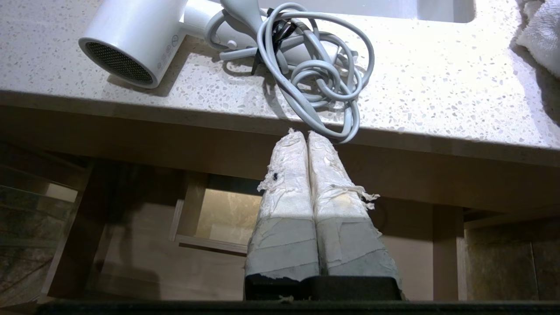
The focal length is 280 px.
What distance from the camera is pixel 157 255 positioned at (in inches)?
29.19

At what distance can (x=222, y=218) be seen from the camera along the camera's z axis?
78.6 centimetres

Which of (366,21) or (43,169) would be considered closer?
(366,21)

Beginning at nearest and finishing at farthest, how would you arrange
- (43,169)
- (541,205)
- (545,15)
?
1. (545,15)
2. (541,205)
3. (43,169)

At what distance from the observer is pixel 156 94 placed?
0.880 feet

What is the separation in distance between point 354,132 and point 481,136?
0.369ft

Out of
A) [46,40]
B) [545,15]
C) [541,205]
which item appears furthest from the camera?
[541,205]

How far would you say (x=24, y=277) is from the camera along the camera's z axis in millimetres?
949

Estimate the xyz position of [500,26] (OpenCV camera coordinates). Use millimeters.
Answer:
(219, -132, 280)

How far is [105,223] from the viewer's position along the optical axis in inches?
30.19

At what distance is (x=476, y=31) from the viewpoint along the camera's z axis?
0.917 ft

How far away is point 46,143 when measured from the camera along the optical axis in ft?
1.722

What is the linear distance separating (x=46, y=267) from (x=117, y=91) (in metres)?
1.035

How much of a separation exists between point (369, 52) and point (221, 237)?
0.643m

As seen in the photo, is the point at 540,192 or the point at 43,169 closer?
the point at 540,192

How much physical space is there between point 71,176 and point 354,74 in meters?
0.821

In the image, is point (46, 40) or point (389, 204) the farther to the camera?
point (389, 204)

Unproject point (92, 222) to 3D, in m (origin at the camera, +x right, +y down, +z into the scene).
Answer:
(-0.490, 0.168, 0.723)

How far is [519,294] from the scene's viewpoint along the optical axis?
57.9cm

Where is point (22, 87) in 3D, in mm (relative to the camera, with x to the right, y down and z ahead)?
(-258, -69, 279)

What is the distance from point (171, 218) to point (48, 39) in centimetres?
55.6

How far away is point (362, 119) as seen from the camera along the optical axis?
0.824 feet
